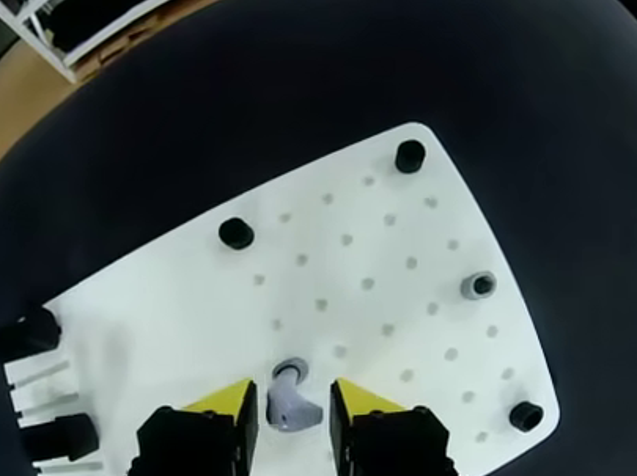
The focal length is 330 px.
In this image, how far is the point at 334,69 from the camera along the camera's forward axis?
170 millimetres

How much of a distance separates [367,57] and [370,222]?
10.3 centimetres

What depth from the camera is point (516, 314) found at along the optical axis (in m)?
0.12

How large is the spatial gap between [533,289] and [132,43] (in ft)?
6.43

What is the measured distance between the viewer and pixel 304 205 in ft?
0.47

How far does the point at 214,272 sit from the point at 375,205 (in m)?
0.07

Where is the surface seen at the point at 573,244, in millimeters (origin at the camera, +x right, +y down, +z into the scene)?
(126, 0, 130)

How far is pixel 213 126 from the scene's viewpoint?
6.62 inches

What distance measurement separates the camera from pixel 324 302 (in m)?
0.13

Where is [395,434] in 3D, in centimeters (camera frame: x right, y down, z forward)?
(2.1, 5.0, 7.4)

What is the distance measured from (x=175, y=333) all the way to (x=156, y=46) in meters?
0.21

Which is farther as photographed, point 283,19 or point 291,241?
point 283,19

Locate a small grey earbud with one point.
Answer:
(290,402)

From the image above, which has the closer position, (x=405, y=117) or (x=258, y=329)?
(x=258, y=329)

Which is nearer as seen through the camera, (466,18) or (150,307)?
(150,307)

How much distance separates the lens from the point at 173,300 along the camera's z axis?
5.46 inches

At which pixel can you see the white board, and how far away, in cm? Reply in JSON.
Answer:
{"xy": [360, 258], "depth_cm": 13.5}

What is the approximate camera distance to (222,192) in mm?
156

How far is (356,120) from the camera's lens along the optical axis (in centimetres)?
15.9
